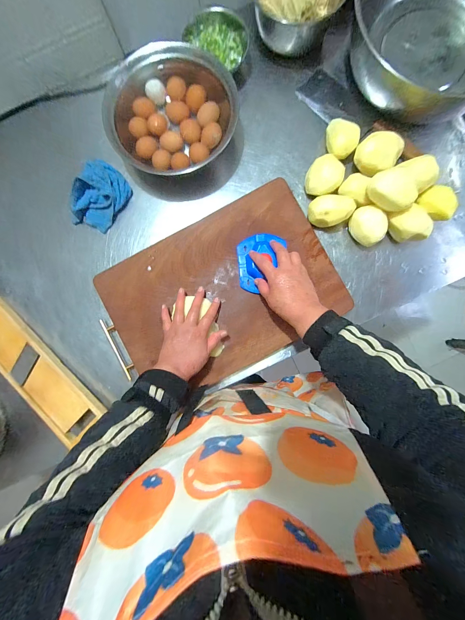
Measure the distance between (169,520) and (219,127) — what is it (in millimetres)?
659

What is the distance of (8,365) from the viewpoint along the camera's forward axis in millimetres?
556

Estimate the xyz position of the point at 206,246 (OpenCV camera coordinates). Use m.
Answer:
(-0.056, -0.139, 0.544)

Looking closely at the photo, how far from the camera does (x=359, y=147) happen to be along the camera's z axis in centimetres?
53.0

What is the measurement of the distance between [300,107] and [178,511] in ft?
2.513

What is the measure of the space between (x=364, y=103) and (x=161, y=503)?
0.808m

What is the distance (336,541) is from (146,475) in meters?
0.165

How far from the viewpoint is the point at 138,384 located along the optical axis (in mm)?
403

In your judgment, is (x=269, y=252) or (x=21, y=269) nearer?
(x=269, y=252)

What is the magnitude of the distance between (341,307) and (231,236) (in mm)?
283

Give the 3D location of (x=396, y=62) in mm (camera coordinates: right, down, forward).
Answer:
(361, -546, 548)

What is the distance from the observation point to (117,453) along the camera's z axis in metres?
0.318

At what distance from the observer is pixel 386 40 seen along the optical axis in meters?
0.545

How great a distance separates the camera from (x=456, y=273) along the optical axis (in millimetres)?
580

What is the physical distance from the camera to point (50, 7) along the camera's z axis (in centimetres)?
47.3

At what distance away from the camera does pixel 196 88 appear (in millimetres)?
534

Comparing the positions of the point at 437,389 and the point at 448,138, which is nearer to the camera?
the point at 437,389

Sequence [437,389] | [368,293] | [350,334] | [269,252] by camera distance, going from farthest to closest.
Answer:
[368,293] → [269,252] → [350,334] → [437,389]

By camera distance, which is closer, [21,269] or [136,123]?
[136,123]

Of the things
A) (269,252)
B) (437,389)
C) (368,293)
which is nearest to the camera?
(437,389)

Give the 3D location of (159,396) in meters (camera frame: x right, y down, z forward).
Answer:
(-0.114, 0.135, 0.388)

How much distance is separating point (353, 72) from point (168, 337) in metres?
0.699

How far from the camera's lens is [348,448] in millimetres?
228
